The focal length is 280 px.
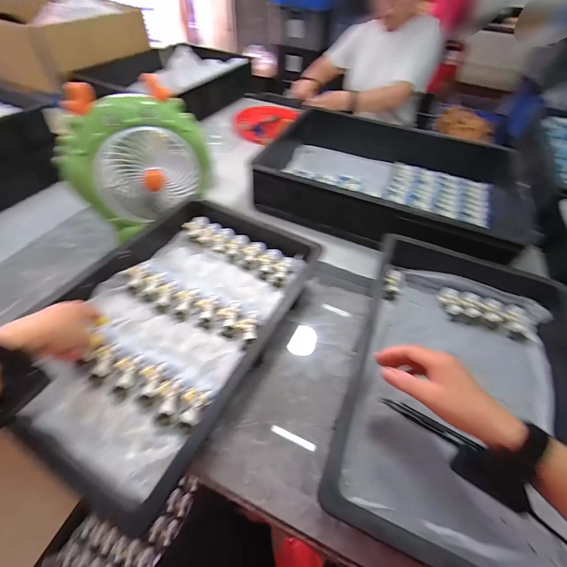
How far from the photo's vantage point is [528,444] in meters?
0.262

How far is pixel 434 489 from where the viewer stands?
35.0 cm

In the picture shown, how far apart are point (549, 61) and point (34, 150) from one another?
6.994 ft

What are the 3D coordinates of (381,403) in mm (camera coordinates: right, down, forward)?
(145, 178, 417)

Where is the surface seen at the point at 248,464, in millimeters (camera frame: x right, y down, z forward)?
(-46, 236, 367)

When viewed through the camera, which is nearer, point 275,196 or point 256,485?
point 256,485

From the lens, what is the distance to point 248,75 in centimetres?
112.6

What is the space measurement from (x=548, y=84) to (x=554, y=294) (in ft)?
5.264

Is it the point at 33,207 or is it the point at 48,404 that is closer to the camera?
the point at 48,404

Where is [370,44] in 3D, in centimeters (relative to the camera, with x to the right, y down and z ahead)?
(32.1, -88.5, 101.9)

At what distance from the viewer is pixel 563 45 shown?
1285 millimetres

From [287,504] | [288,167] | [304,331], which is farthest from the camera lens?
[288,167]

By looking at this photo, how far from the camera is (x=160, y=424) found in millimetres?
359

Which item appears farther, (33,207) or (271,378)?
(33,207)

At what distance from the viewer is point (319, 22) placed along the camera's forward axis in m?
1.871

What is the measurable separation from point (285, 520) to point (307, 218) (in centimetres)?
55.7

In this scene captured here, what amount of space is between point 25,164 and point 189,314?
0.572 meters

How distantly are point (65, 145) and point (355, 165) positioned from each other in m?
0.692

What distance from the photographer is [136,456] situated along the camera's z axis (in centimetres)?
34.0

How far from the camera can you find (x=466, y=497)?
0.348 meters

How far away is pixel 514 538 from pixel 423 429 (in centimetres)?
13.1

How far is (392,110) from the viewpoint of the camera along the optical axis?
1021 millimetres

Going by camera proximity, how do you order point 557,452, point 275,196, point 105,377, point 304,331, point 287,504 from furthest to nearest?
1. point 275,196
2. point 304,331
3. point 105,377
4. point 287,504
5. point 557,452
